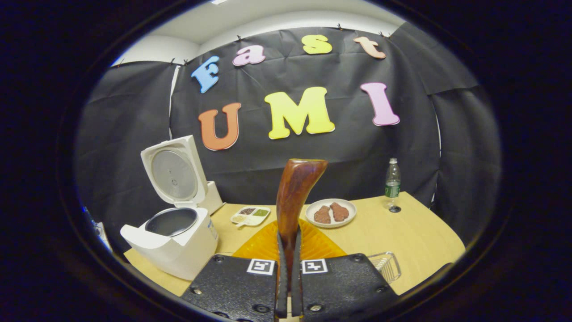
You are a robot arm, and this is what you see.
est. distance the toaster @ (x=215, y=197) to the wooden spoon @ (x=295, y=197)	29.2 inches.
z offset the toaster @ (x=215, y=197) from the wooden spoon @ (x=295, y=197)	23.6 inches.
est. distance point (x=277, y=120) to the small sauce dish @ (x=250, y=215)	22.4 inches.
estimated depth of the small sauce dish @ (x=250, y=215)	23.2 inches.
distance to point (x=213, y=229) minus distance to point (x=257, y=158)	-16.6 inches.
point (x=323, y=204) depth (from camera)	24.4 inches.
